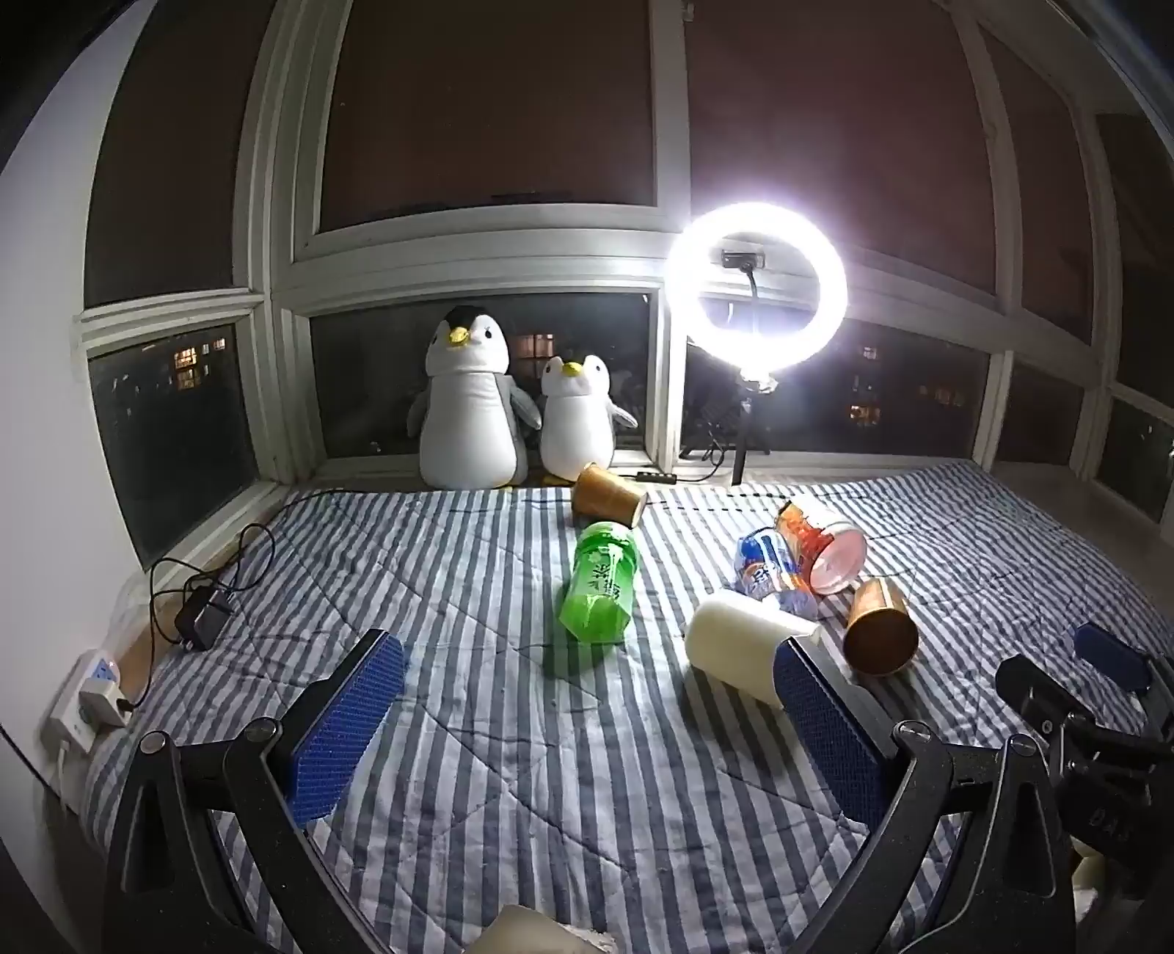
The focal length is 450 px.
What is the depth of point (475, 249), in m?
0.61
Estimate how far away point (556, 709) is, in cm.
32.3
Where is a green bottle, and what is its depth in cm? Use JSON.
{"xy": [596, 607], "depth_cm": 37.6}
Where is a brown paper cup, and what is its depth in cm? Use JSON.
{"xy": [601, 494], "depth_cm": 57.2}
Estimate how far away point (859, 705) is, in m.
0.08
